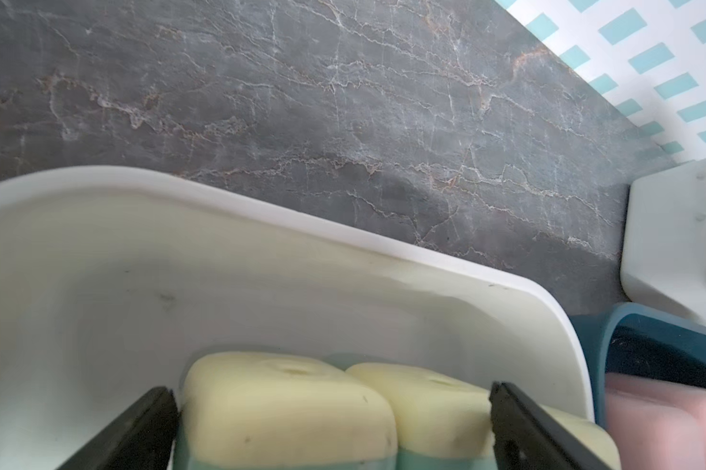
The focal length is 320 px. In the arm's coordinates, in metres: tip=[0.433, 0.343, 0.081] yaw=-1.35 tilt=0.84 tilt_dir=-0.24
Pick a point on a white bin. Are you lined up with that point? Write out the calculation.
White bin: at (58, 289)
Spot straight below the gripper: (332, 412)
Error right in the image ≈ -0.084 m
Error up in the image ≈ 0.034 m
Image right, in the arm's axes = (cos(yaw), sin(yaw)) = (cos(-1.35), sin(-1.35)) = (0.219, -0.976)
Image up, in the arm's axes = (-sin(yaw), cos(yaw)) = (0.976, 0.219)
Move = error right * image right + error up * image up = -0.084 * (0.219, -0.976) + 0.034 * (0.976, 0.219) = (0.015, 0.089) m
New position = tip + move = (0.433, 0.343) + (0.015, 0.089) = (0.448, 0.432) m
Length of the move = sqrt(0.015^2 + 0.089^2) = 0.090 m
Lined up (within 0.02 m)? 0.090 >= 0.02, so no
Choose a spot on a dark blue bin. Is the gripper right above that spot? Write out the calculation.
Dark blue bin: at (682, 347)
Spot straight below the gripper: (332, 412)
Error right in the image ≈ 0.327 m
Error up in the image ≈ 0.008 m
Image right, in the arm's axes = (cos(yaw), sin(yaw)) = (cos(-1.35), sin(-1.35)) = (0.219, -0.976)
Image up, in the arm's axes = (-sin(yaw), cos(yaw)) = (0.976, 0.219)
Move = error right * image right + error up * image up = 0.327 * (0.219, -0.976) + 0.008 * (0.976, 0.219) = (0.079, -0.317) m
New position = tip + move = (0.433, 0.343) + (0.079, -0.317) = (0.512, 0.026) m
Length of the move = sqrt(0.079^2 + (-0.317)^2) = 0.327 m
Lined up (within 0.02 m)? 0.327 >= 0.02, so no
